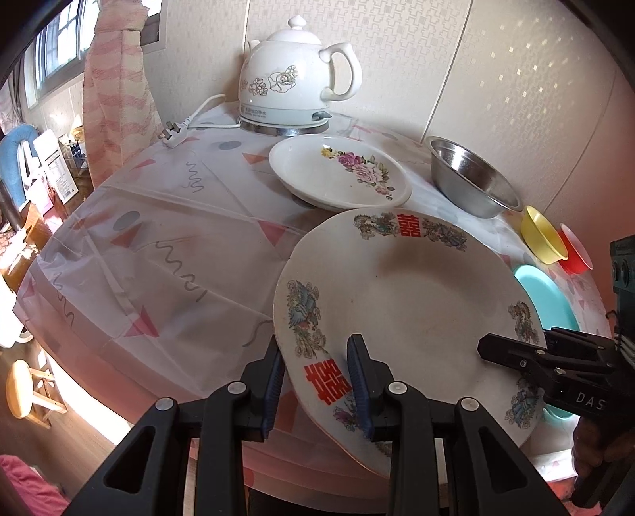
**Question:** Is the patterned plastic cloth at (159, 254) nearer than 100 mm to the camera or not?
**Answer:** no

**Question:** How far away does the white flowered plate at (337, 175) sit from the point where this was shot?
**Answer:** roughly 259 mm

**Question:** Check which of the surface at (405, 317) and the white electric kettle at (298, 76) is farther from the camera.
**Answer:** the white electric kettle at (298, 76)

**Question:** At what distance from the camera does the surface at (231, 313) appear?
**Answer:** roughly 147 mm

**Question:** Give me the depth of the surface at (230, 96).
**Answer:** roughly 400 mm

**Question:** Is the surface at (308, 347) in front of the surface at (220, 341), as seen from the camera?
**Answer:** yes

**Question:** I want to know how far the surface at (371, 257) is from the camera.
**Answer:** roughly 174 mm

